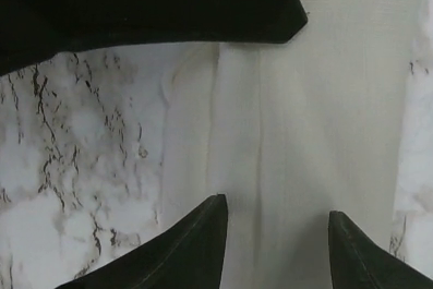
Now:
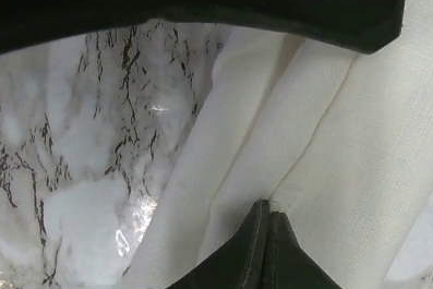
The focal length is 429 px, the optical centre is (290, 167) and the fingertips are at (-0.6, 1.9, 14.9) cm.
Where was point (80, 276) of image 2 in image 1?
[35, 288]
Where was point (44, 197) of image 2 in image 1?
out of view
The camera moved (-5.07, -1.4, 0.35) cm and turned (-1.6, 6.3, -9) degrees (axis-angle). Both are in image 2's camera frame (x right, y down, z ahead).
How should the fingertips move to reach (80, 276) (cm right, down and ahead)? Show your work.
Same point in image 1: (35, 288)
Lens distortion: small
With the camera's turn undone = (35, 288) rotated by (1.6, -6.3, 9) degrees = (-48, 236)
Shift in x = -48 - 80 = -128 px
Pixels from centre = -48 - 290 = -338 px
Depth = (focal length × move right - pixels from centre × move ahead) / shift = (429 × (-5.07) - (-338) × 0.35) / (-128) = (-2175.03 - (-118.3)) / (-128) = -2056.73 / (-128) = 16.1 cm
Right of the camera = (x - centre x) × depth / focal length = (80 - 290) × 16.1 / 429 = -7.9 cm
Down from the camera = (y - centre y) × depth / focal length = (276 - 167) × 16.1 / 429 = 4.1 cm
From the fingertips = (right, down, depth) - fingertips = (-7.9, 4.1, 16.1) - (-0.6, 1.9, 14.9) = (-7.3, 2.2, 1.2) cm
Between the fingers? no
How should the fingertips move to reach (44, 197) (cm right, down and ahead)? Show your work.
Same point in image 1: out of view, so can't triangulate
Estimated depth ≈ 14.9 cm
Right of the camera ≈ -8.7 cm
Down from the camera ≈ 1.1 cm
From the fingertips = (right, down, depth) - fingertips = (-8.7, 1.1, 14.9) - (-0.6, 1.9, 14.9) = (-8.1, -0.8, 0.0) cm
Between the fingers? no
